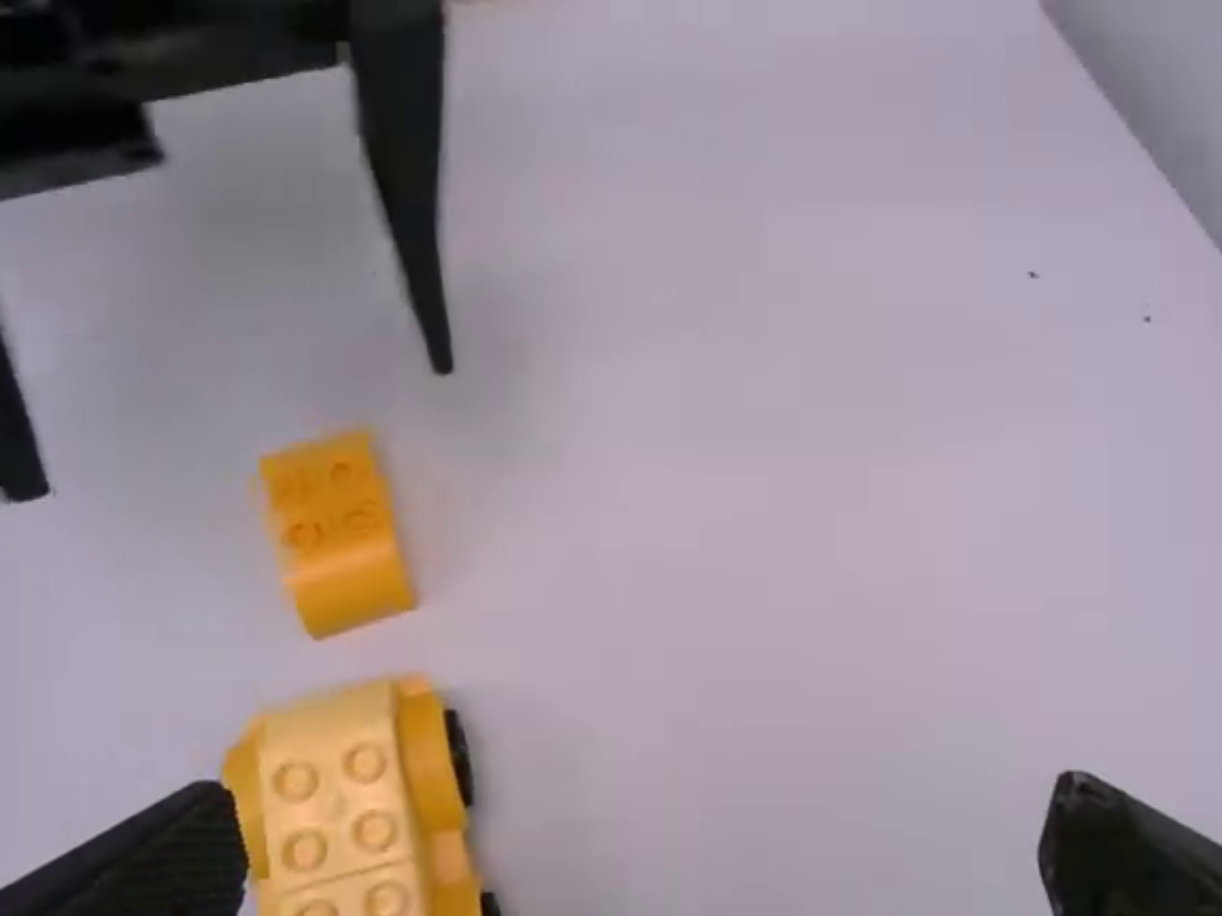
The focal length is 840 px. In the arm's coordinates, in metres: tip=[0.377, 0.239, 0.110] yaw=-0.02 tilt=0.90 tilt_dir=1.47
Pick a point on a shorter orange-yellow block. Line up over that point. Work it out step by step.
Shorter orange-yellow block: pixel (338, 532)
Where the gripper would land: (592, 880)
Gap right in the picture ≈ -0.075 m
Gap up in the picture ≈ 0.091 m
Picture right, in the arm's axes = (cos(yaw), sin(yaw)) = (cos(-0.02), sin(-0.02)) = (1.000, -0.020)
Picture up, in the arm's axes = (-sin(yaw), cos(yaw)) = (0.020, 1.000)
Move = gap right * picture right + gap up * picture up = -0.075 * (1.000, -0.020) + 0.091 * (0.020, 1.000) = (-0.073, 0.092) m
Target = tip + move = (0.377, 0.239) + (-0.073, 0.092) = (0.304, 0.331) m
Distance to move = sqrt((-0.073)^2 + 0.092^2) = 0.117 m
Lined up before moving (within 0.02 m)? 0.117 >= 0.02, so no
